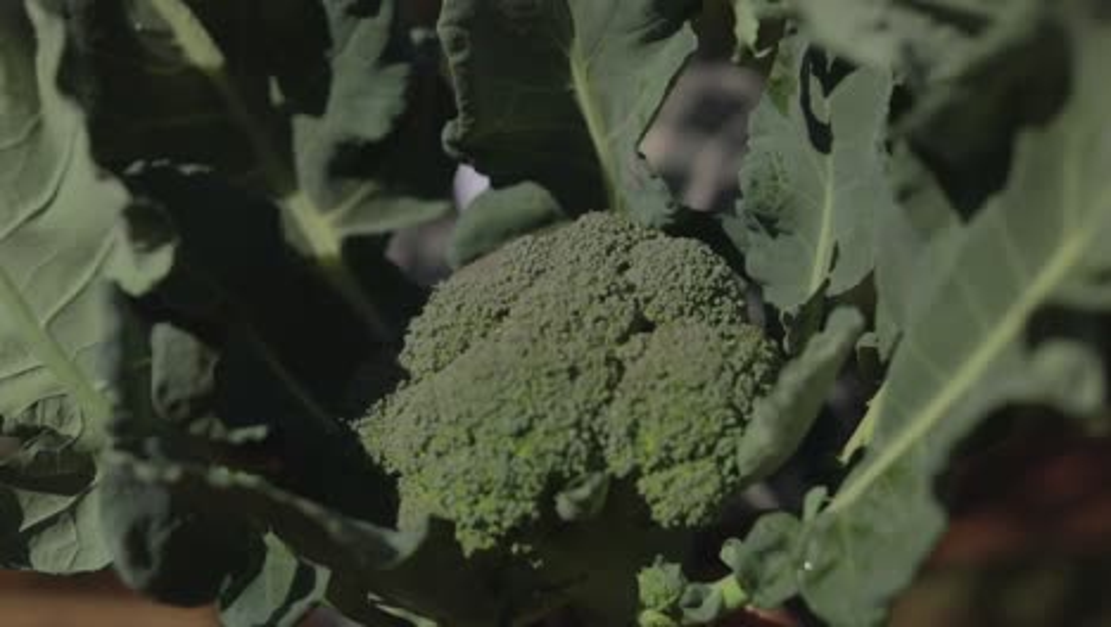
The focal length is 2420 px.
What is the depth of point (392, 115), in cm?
90.7
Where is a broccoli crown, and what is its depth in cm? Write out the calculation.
Pixel: (575, 381)
Edge pixels: (366, 442), (756, 328)
Apparent size = √((756 - 366)² + (442 - 328)²) = 406 px
Real size ≈ 13.9 cm
Distance from the camera = focal length · real size / apparent size = 2420 · 13.9 / 406 = 82.9 cm
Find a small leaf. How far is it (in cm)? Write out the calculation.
Pixel: (813, 179)
Edge pixels: (794, 314), (829, 58)
Apparent size = √((829 - 794)² + (314 - 58)²) = 258 px
Real size ≈ 9.6 cm
Distance from the camera = focal length · real size / apparent size = 2420 · 9.6 / 258 = 90.0 cm
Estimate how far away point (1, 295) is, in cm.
84.9
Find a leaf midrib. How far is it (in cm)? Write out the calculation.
Pixel: (983, 350)
Edge pixels: (836, 511), (1107, 193)
Apparent size = √((1107 - 836)² + (511 - 193)²) = 418 px
Real size ≈ 12.5 cm
Distance from the camera = focal length · real size / apparent size = 2420 · 12.5 / 418 = 72.4 cm
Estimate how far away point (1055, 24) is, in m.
0.67
